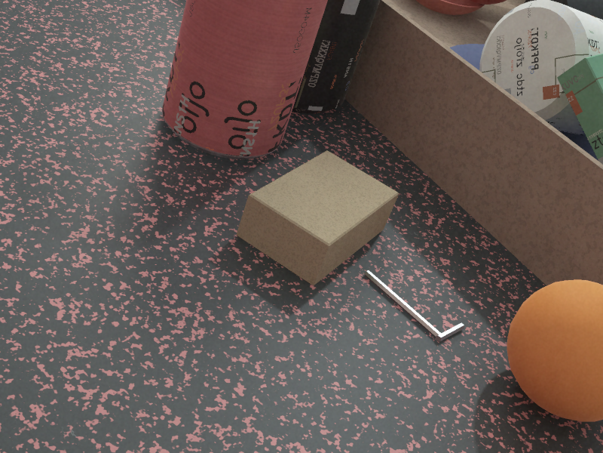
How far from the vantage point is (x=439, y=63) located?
0.513m

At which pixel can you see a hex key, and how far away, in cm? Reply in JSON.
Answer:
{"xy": [411, 311], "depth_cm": 40.9}

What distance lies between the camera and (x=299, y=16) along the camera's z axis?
43.2 cm

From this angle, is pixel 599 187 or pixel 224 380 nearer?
pixel 224 380

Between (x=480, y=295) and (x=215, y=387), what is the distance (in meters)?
0.170

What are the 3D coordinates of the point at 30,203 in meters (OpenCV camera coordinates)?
(-0.128, -0.011, 0.394)

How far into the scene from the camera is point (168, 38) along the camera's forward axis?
1.916ft

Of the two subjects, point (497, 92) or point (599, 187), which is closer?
point (599, 187)

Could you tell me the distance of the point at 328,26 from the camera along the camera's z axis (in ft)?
1.675

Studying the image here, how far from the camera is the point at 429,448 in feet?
1.125

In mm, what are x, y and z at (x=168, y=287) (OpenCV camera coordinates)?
(-60, 27, 375)

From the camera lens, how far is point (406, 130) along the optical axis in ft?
1.782

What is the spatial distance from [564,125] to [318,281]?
0.265 meters

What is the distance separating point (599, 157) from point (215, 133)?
0.238 m

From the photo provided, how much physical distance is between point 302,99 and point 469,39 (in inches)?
11.17

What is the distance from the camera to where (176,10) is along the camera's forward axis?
0.626 meters

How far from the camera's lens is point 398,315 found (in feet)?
1.338

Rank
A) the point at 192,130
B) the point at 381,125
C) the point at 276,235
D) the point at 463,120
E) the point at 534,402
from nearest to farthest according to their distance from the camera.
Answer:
1. the point at 534,402
2. the point at 276,235
3. the point at 192,130
4. the point at 463,120
5. the point at 381,125
